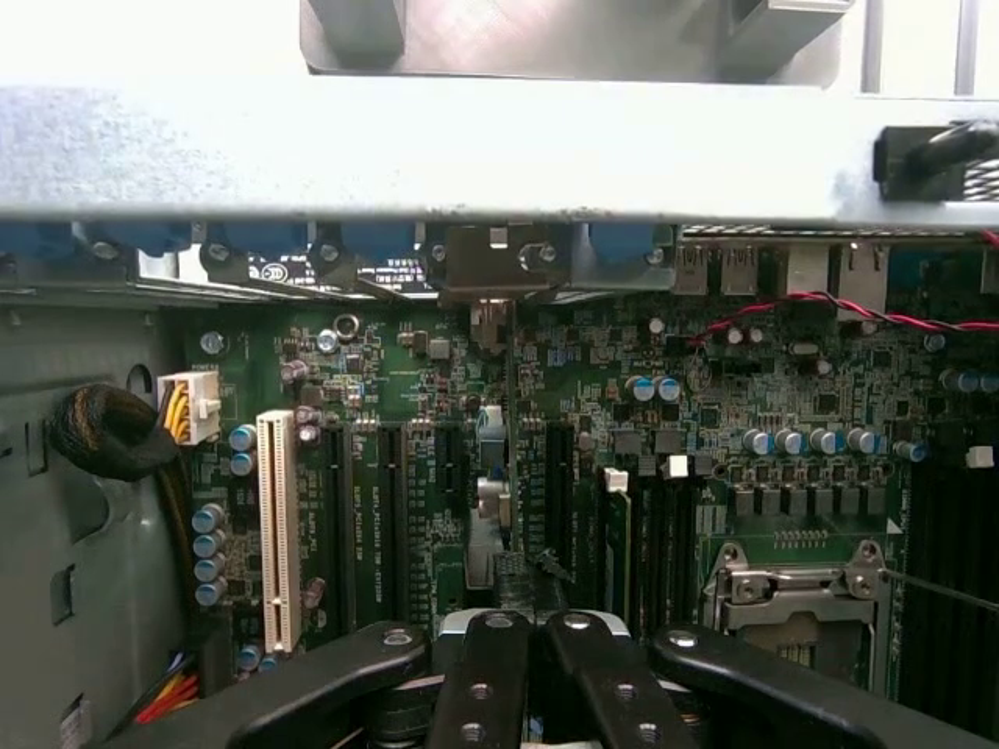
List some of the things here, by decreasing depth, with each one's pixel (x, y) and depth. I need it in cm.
1. blue capacitor: [912, 451]; 23.2 cm
2. blue capacitor: [988, 381]; 23.1 cm
3. blue capacitor: [963, 381]; 23.1 cm
4. blue capacitor: [826, 442]; 22.9 cm
5. blue capacitor: [757, 442]; 22.8 cm
6. blue capacitor: [790, 442]; 22.8 cm
7. green computer motherboard: [636, 450]; 22.7 cm
8. blue capacitor: [248, 656]; 22.5 cm
9. blue capacitor: [668, 390]; 22.2 cm
10. blue capacitor: [208, 595]; 22.2 cm
11. blue capacitor: [206, 570]; 22.2 cm
12. blue capacitor: [642, 389]; 22.1 cm
13. blue capacitor: [205, 545]; 22.1 cm
14. blue capacitor: [209, 517]; 22.0 cm
15. blue capacitor: [241, 464]; 21.8 cm
16. blue capacitor: [242, 439]; 21.8 cm
17. white PCI slot: [275, 429]; 21.2 cm
18. white power connector: [203, 387]; 21.0 cm
19. black cable bundle: [103, 429]; 16.4 cm

